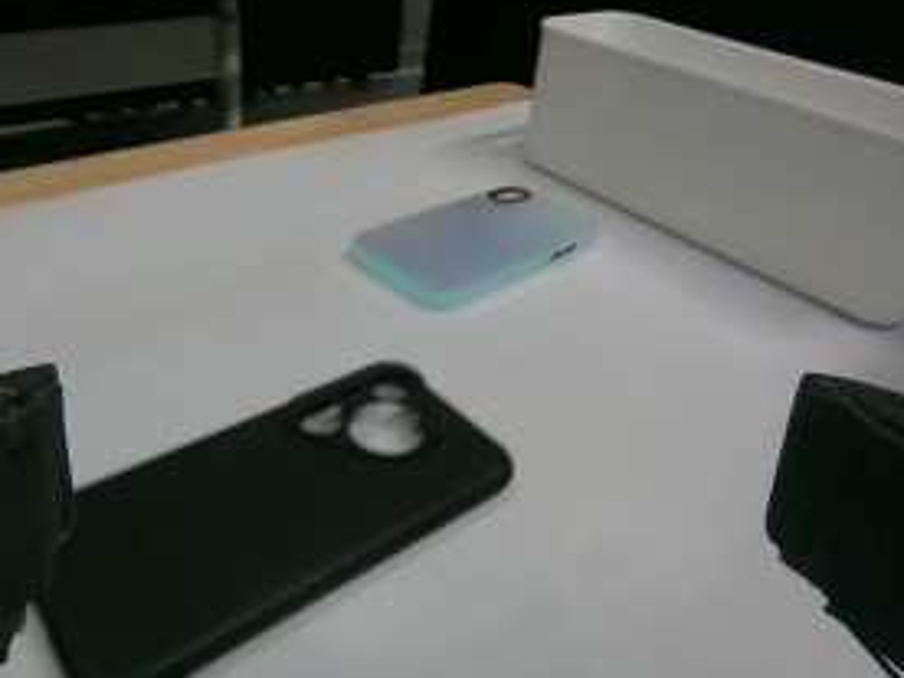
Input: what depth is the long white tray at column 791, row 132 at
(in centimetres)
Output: ~36.2 cm.
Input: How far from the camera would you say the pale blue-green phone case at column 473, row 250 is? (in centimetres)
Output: ~38.4 cm.
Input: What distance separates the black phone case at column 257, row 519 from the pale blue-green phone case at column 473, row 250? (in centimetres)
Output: ~21.5 cm.
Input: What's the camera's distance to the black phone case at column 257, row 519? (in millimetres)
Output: ~229 mm.
